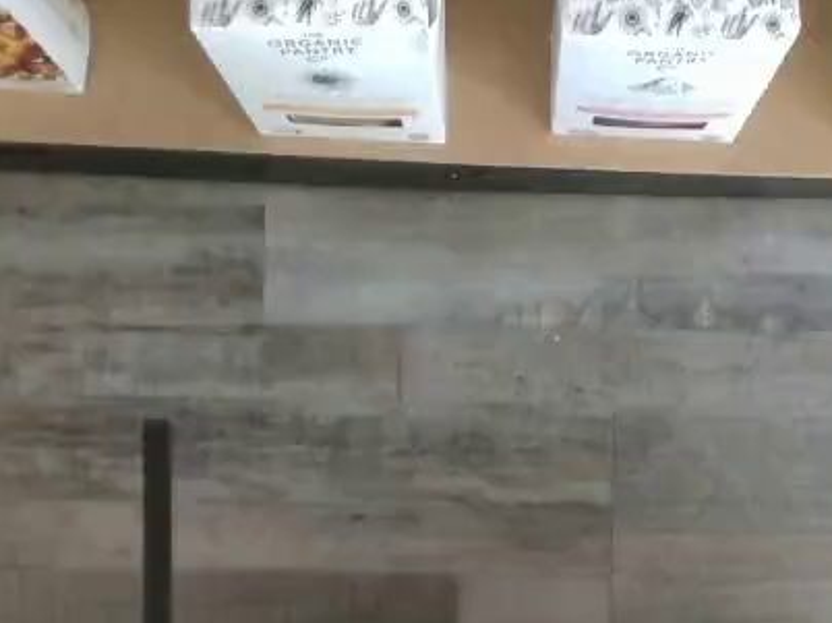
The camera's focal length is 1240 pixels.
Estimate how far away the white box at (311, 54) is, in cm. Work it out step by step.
Real size ~ 12.3 cm
Endpoints: (208, 54), (443, 54)
Size in pixels = 443 - 208 = 235 px
Depth = focal length * real size / size in pixels = 1240 * 12.3 / 235 = 64.9 cm
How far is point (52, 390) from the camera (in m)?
0.87
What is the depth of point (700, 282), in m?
0.88
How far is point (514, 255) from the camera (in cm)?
88.2
